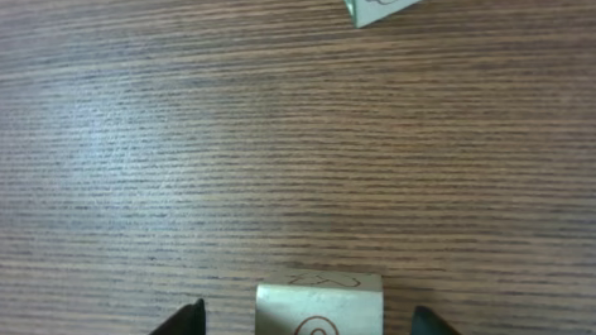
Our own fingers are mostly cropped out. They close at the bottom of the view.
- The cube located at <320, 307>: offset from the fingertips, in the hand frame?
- It's 0.3 cm to the right, 0.6 cm up and 0.1 cm back.
